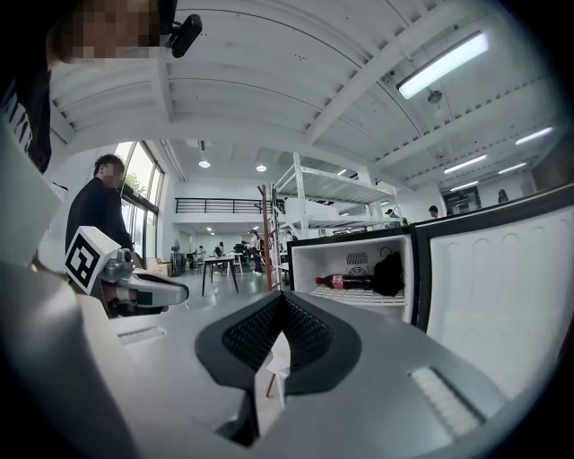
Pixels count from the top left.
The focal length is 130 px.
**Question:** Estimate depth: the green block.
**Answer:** I don't see a green block.

